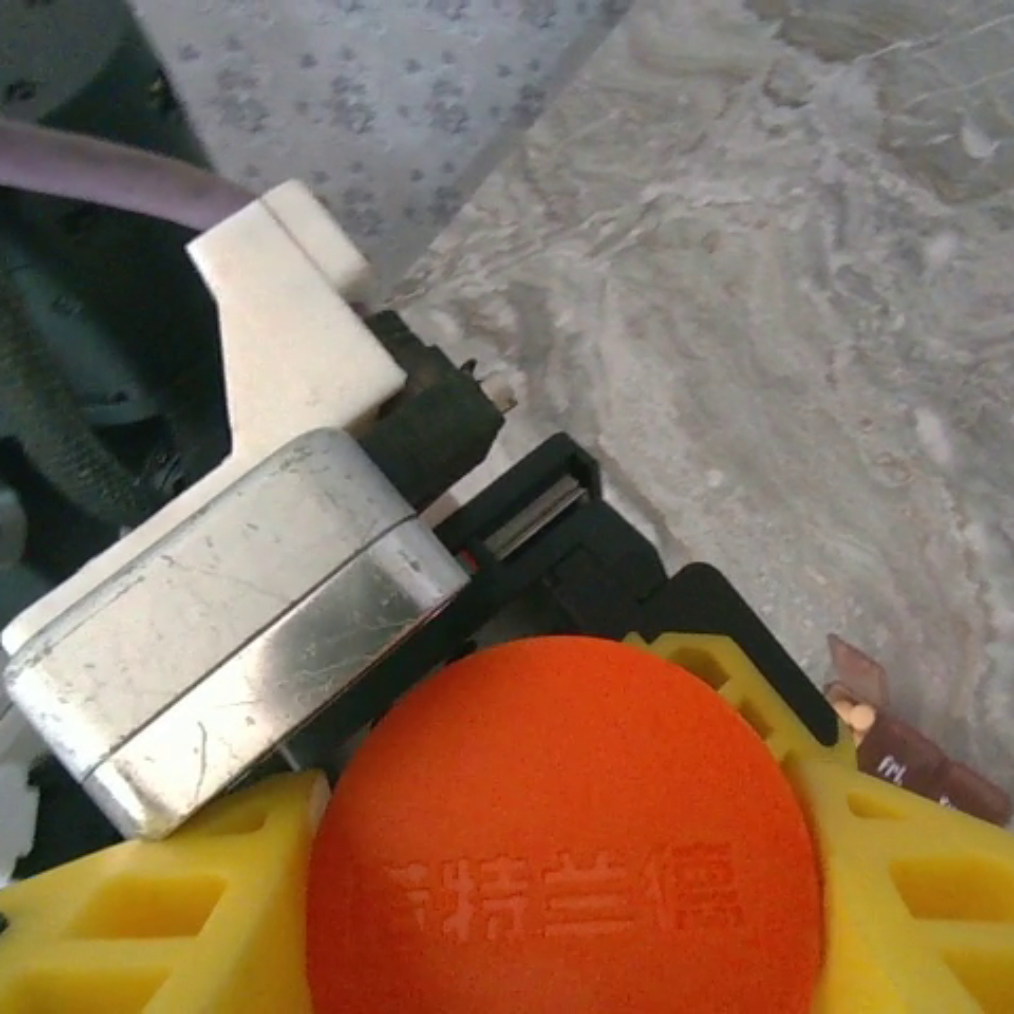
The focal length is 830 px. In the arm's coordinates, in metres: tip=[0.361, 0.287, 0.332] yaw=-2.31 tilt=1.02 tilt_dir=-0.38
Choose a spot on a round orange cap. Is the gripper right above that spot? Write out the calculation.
Round orange cap: pixel (558, 833)
Where the gripper would land: (555, 820)
Offset right in the image ≈ 0.008 m
Offset up in the image ≈ -0.003 m
Image right, in the arm's axes = (cos(yaw), sin(yaw)) = (cos(-2.31), sin(-2.31)) = (-0.674, -0.739)
Image up, in the arm's axes = (-sin(yaw), cos(yaw)) = (0.739, -0.674)
Move = offset right × image right + offset up × image up = 0.008 × (-0.674, -0.739) + (-0.003) × (0.739, -0.674) = (-0.008, -0.004) m
New position = tip + move = (0.361, 0.287) + (-0.008, -0.004) = (0.353, 0.283) m
Length of the move = √((-0.008)² + (-0.004)²) = 0.009 m
Lined up (within 0.02 m)? 0.009 < 0.02, so yes
